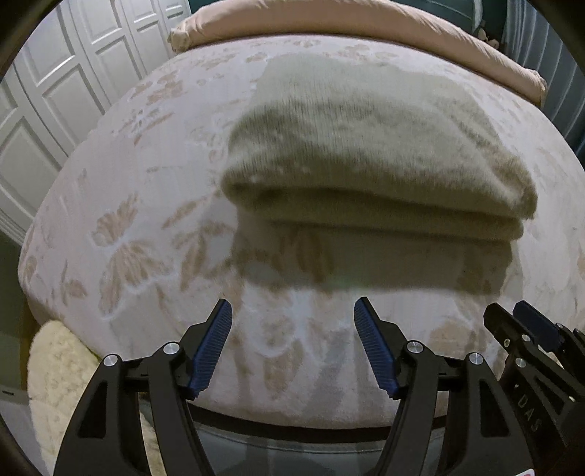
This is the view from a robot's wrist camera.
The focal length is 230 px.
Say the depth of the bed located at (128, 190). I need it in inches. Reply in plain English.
Around 7 inches.

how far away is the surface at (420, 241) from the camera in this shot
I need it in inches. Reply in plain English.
I'd estimate 6 inches.

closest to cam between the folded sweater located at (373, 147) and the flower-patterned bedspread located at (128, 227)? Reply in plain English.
It looks like the folded sweater is nearer.

